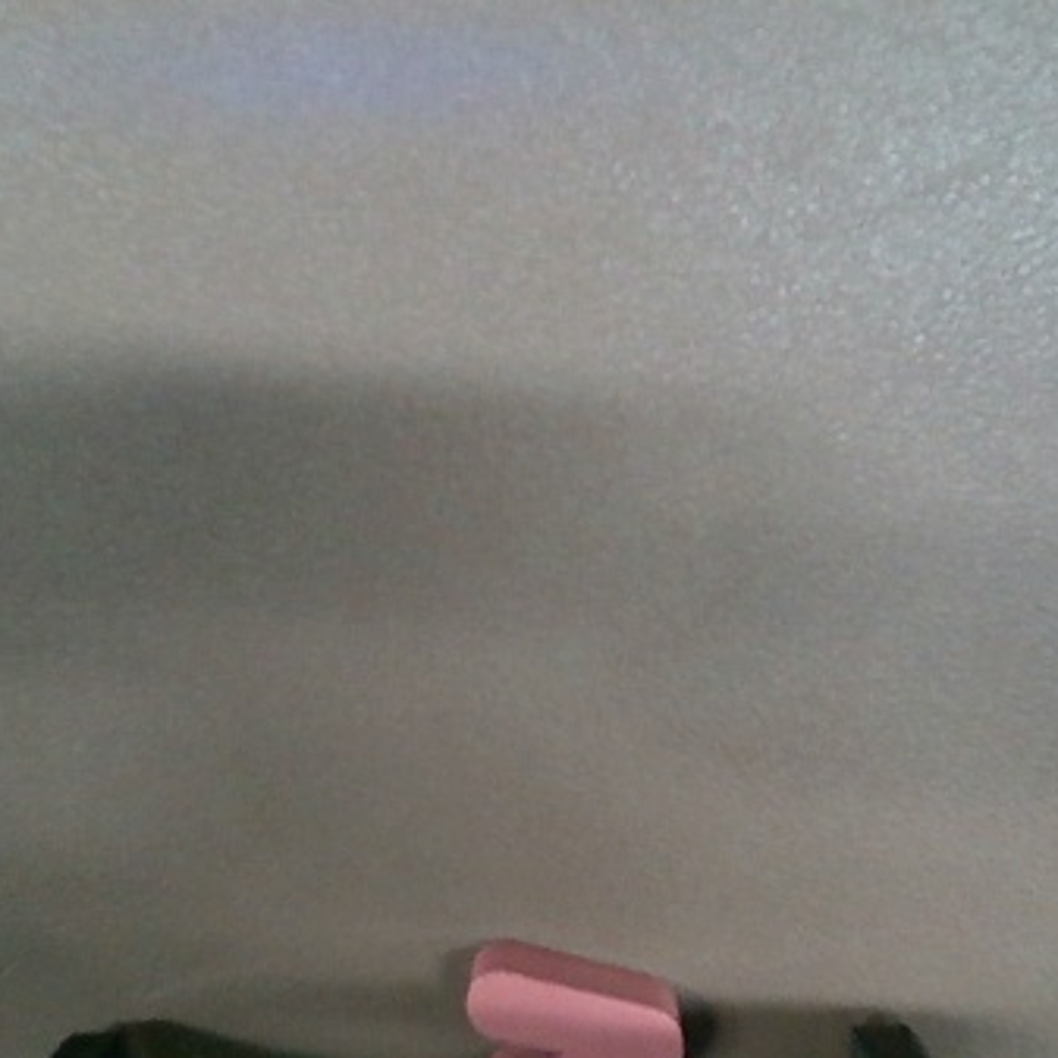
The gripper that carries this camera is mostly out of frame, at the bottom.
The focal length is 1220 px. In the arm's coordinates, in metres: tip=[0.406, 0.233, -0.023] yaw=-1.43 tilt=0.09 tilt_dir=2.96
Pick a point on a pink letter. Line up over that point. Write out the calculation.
Pink letter: at (572, 1025)
Going straight down, the gripper lands at: (495, 1046)
Offset right in the image: about 0.011 m
Offset up in the image: about 0.017 m
Image right, in the arm's axes = (cos(yaw), sin(yaw)) = (cos(-1.43), sin(-1.43)) = (0.140, -0.990)
Image up, in the arm's axes = (-sin(yaw), cos(yaw)) = (0.990, 0.140)
Move = offset right * image right + offset up * image up = 0.011 * (0.140, -0.990) + 0.017 * (0.990, 0.140) = (0.018, -0.009) m
New position = tip + move = (0.406, 0.233) + (0.018, -0.009) = (0.424, 0.224) m
Length of the move = sqrt(0.018^2 + (-0.009)^2) = 0.02012 m
Lined up before the move (within 0.02 m)? 0.02012 >= 0.02, so no
